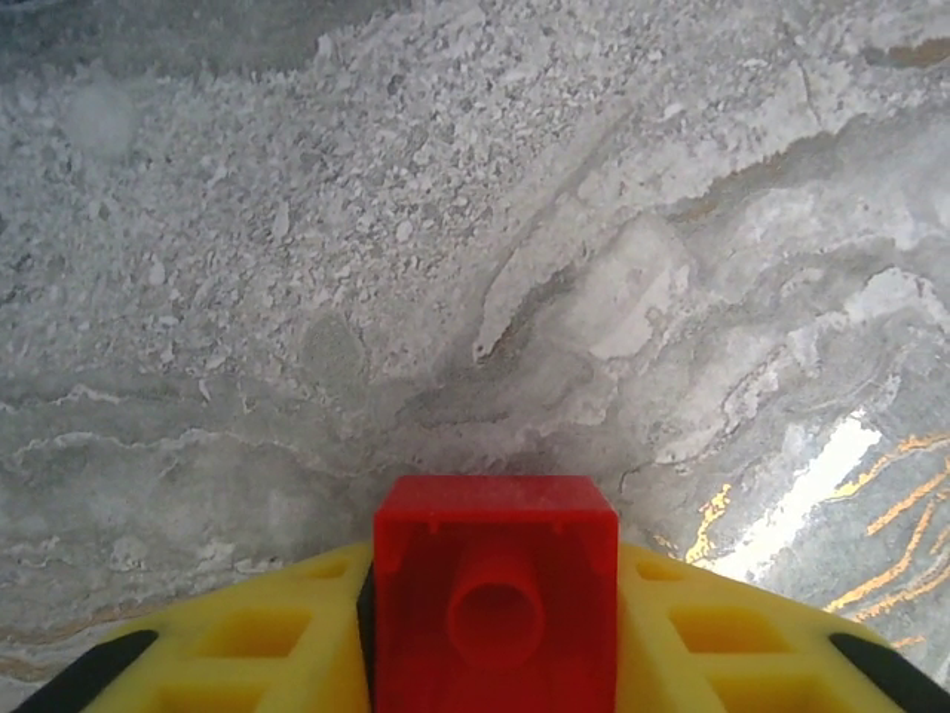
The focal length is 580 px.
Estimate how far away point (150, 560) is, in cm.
10.0
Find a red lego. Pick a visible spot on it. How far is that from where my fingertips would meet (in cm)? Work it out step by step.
Where the fingertips would meet: at (490, 576), depth ~ 9.3 cm
Red lego: at (496, 568), depth ~ 7.3 cm
Ahead = object depth - fingertip depth = 7.3 - 9.3 = -2.0 cm
Right of the fingertips ~ 0.0 cm
Down from the fingertips ~ -0.9 cm
Straight-line distance = sqrt(ahead**2 + right**2 + down**2) = sqrt((-2.0)**2 + 0.0**2 + (-0.9)**2) = 2.2 cm
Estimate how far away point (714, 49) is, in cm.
9.5
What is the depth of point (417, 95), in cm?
9.6
